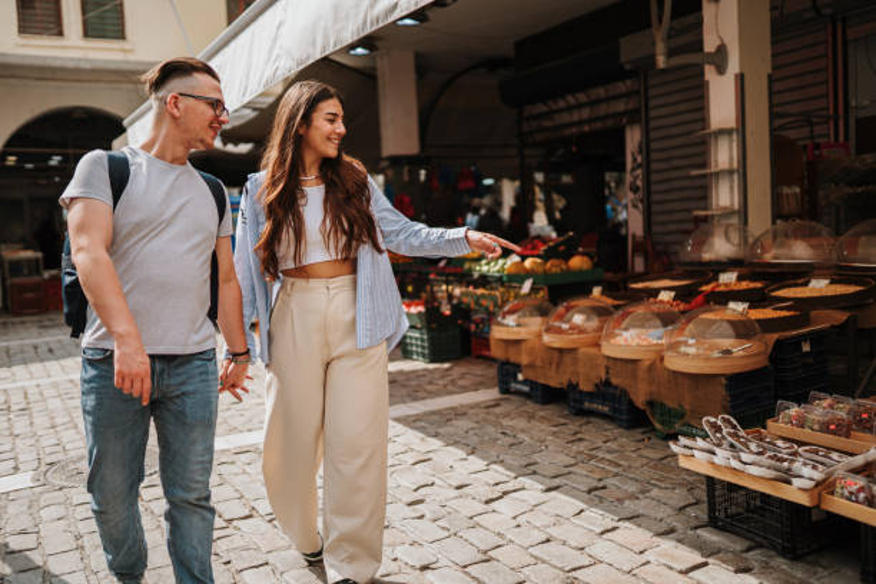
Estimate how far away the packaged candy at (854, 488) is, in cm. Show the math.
Endpoints: (834, 485), (875, 493)
Real span ~ 18.7 cm
Span in the image = sqrt((875 - 834)**2 + (493 - 485)**2) = 42 px
Focal length ~ 730 px
Distance = focal length * real span / span in the image = 730 * 18.7 / 42 = 325.0 cm
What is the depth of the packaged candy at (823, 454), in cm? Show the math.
Endpoints: (797, 448), (843, 462)
Real span ~ 23.9 cm
Span in the image = sqrt((843 - 797)**2 + (462 - 448)**2) = 48 px
Distance = focal length * real span / span in the image = 730 * 23.9 / 48 = 363.5 cm
